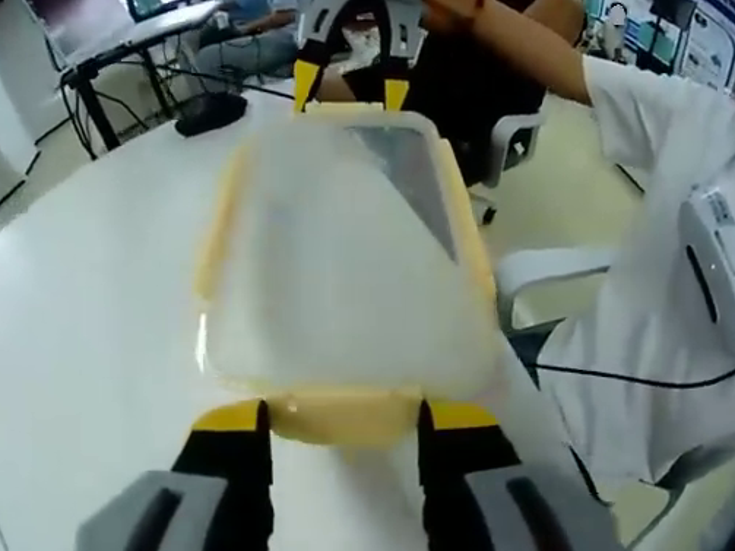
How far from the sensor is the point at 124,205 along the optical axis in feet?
0.83

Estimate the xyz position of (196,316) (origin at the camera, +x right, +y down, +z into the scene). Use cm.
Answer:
(-11.9, 3.0, 19.1)

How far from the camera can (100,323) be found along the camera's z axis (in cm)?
18.1

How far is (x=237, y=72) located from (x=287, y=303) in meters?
1.47

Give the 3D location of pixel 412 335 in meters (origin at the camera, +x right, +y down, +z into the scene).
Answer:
(0.020, 0.026, 0.134)

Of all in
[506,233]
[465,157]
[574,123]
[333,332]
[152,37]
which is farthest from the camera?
[574,123]

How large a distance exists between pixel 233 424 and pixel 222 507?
4.0 centimetres

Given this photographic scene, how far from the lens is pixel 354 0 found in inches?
7.08

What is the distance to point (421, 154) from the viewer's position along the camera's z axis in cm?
18.7

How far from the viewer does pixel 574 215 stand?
1.26m

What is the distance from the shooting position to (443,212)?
0.17 metres

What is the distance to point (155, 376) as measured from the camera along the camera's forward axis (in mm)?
166

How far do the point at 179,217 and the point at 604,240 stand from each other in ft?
5.44

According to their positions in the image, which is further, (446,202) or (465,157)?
(465,157)

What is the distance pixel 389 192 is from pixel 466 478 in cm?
14.7

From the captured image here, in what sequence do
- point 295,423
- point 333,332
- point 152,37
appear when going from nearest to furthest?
point 295,423 → point 333,332 → point 152,37

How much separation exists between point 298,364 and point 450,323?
0.07m

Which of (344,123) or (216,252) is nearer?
(216,252)

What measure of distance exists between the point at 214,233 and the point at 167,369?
4.16 inches

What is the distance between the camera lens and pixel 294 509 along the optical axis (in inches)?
5.18

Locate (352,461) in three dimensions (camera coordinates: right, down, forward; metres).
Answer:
(-0.006, 0.103, 0.149)

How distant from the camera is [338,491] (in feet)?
0.46

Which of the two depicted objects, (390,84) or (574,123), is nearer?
(390,84)
